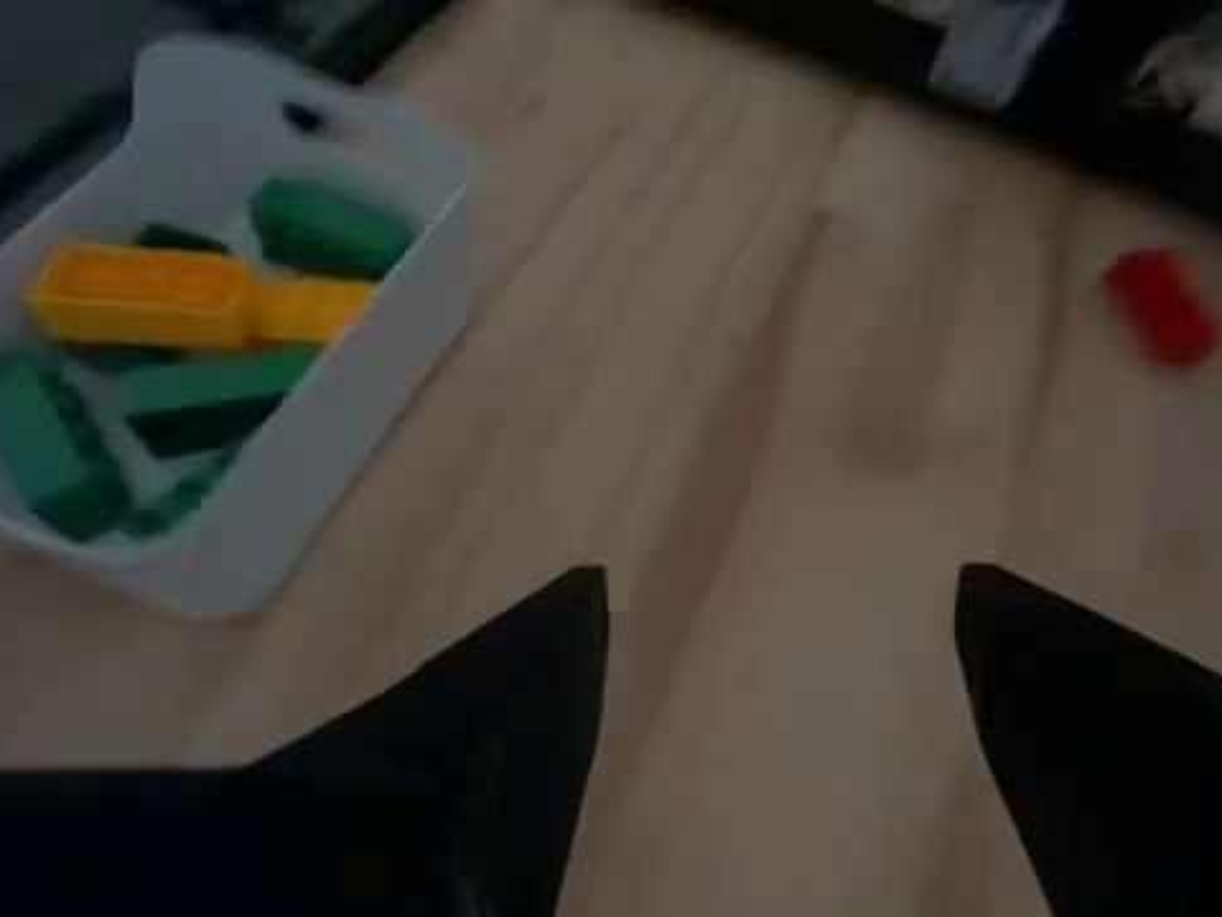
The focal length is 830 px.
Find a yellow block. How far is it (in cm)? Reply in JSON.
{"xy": [118, 294], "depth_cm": 29.0}
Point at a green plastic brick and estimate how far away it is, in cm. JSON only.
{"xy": [197, 403], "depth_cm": 28.5}
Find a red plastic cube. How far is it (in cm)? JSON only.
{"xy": [1164, 314], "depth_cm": 43.4}
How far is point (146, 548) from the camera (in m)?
0.222
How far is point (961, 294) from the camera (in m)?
0.429
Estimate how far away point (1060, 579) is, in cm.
35.3
